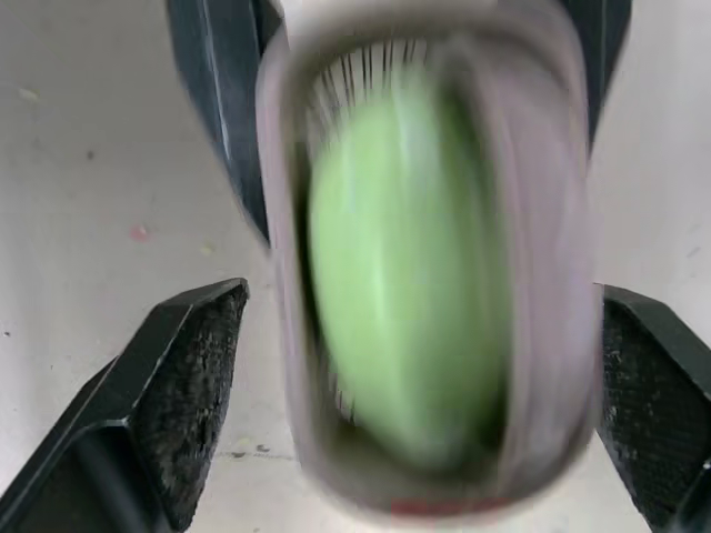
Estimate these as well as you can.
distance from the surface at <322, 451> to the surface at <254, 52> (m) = 0.063
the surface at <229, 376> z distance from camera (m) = 0.088
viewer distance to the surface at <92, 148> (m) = 0.131
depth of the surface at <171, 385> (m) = 0.065
